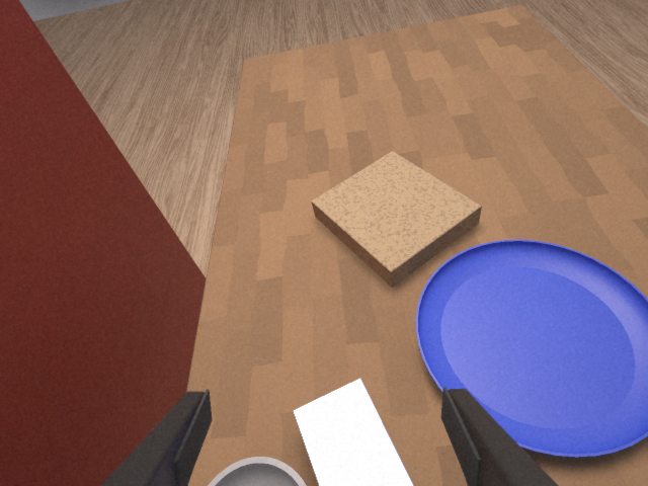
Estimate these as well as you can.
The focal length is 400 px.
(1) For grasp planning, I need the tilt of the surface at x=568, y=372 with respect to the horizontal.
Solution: 0 deg.
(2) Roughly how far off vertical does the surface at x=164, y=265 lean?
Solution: 0 deg.
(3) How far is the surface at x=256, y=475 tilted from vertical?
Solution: 37 deg.
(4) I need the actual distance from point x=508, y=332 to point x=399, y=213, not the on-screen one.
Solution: 154 mm.
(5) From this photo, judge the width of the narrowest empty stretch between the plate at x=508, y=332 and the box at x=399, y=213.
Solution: 20 mm.
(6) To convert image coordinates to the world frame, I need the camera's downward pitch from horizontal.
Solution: 48 deg.
